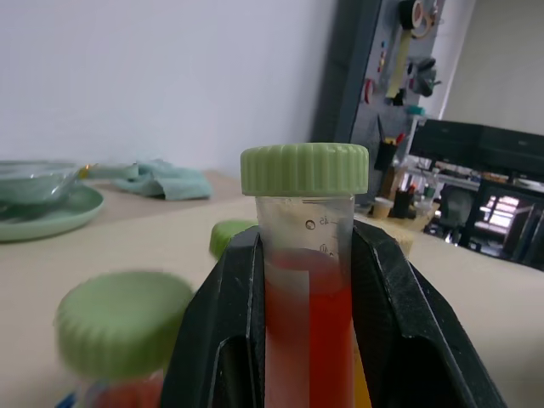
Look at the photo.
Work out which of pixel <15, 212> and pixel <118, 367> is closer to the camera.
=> Pixel <118, 367>
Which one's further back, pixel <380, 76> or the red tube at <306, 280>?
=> Pixel <380, 76>
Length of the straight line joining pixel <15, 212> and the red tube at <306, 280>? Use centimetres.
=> 44.9 centimetres
